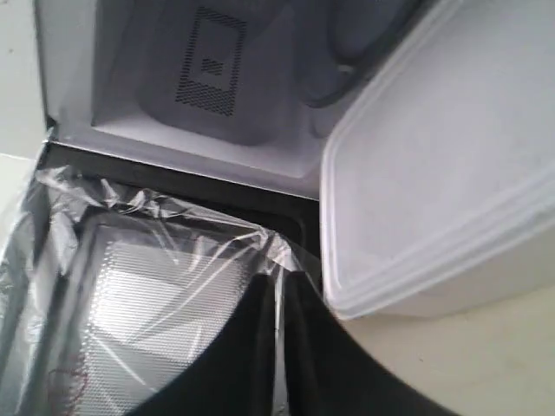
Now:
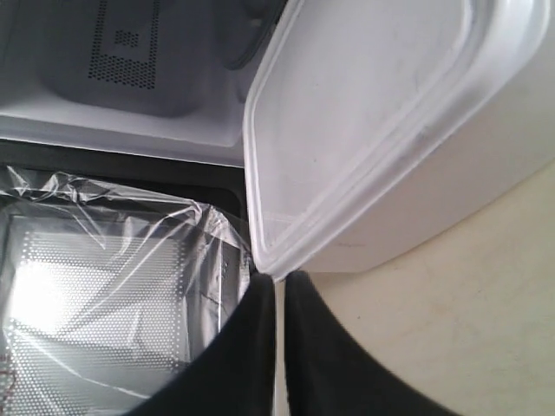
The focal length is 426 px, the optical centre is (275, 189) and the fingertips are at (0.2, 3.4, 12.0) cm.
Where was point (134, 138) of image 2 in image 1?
[211, 161]
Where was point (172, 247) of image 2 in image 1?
[236, 268]
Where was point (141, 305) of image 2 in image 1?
[204, 322]
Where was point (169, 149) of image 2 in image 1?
[241, 175]
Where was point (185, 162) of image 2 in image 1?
[254, 188]
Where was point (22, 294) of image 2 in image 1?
[99, 299]
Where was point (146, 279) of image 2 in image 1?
[211, 297]
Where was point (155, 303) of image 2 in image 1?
[216, 321]
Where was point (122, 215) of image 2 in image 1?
[195, 233]
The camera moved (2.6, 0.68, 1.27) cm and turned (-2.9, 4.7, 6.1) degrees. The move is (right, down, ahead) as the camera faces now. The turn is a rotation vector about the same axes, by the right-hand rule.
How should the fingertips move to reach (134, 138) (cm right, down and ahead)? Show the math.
Same point in image 1: (211, 161)
Lens distortion: small
Corrected for the turn = (211, 161) rotated by (2.9, -4.7, -6.1) degrees = (171, 148)
Shift in x = 171 − 134 = 37 px
Pixels from centre = 171 − 275 = -104 px
Depth = (focal length × move right − pixels from centre × move ahead) ÷ shift = (426 × 2.6 − (-104) × 1.27) ÷ 37 = (1107.6 − (-132.08)) ÷ 37 = 1239.68 ÷ 37 = 33.5 cm
Right of the camera = (x − centre x) × depth ÷ focal length = (134 − 275) × 33.5 ÷ 426 = -11.1 cm
Down from the camera = (y − centre y) × depth ÷ focal length = (138 − 189) × 33.5 ÷ 426 = -4.0 cm
From the fingertips = (right, down, depth) − fingertips = (-11.1, -4.0, 33.5) − (0.2, 3.4, 12.0) = (-11.3, -7.4, 21.5) cm
Would the fingertips close on that exact spot? no
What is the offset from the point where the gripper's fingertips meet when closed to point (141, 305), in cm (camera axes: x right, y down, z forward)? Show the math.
Same point in image 1: (204, 322)
Lens distortion: small
Corrected for the turn = (204, 322) rotated by (2.9, -4.7, -6.1) degrees = (182, 309)
Shift in x = 182 − 141 = 41 px
Pixels from centre = 182 − 275 = -93 px
Depth = (focal length × move right − pixels from centre × move ahead) ÷ shift = (426 × 2.6 − (-93) × 1.27) ÷ 41 = (1107.6 − (-118.11)) ÷ 41 = 1225.71 ÷ 41 = 29.9 cm
Right of the camera ≈ -9.3 cm
Down from the camera ≈ 8.1 cm
From the fingertips = (right, down, depth) − fingertips = (-9.3, 8.1, 29.9) − (0.2, 3.4, 12.0) = (-9.5, 4.7, 17.9) cm
Would the fingertips close on that exact spot? no
